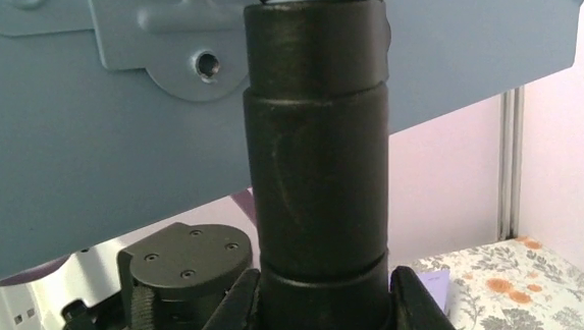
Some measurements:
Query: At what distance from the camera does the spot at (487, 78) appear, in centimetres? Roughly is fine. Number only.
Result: 16
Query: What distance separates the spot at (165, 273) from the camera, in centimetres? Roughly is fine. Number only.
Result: 20
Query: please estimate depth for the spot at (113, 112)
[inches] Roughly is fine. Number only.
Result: 3
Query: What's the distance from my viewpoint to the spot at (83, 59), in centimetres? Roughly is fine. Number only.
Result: 8
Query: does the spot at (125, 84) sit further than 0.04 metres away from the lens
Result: Yes.
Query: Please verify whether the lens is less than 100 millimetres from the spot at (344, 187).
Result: Yes.
